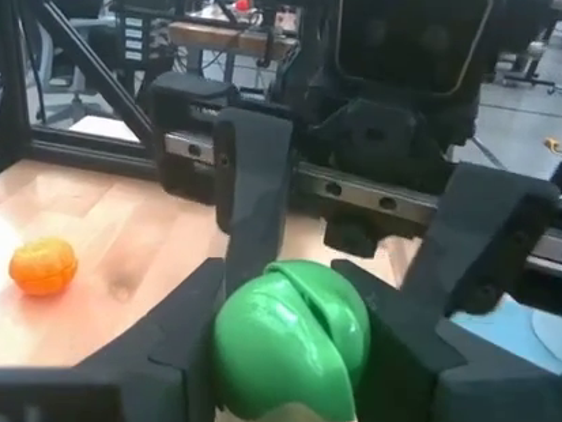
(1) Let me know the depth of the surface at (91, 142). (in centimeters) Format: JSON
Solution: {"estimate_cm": 58.0}
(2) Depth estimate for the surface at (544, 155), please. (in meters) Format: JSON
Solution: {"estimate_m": 3.390}
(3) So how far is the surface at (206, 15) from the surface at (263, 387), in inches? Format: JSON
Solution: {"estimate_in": 76.7}
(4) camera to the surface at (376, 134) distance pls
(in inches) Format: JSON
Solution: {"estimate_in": 6.4}
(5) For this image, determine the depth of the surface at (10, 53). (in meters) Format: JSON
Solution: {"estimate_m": 0.489}
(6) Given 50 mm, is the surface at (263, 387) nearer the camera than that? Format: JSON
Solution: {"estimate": false}
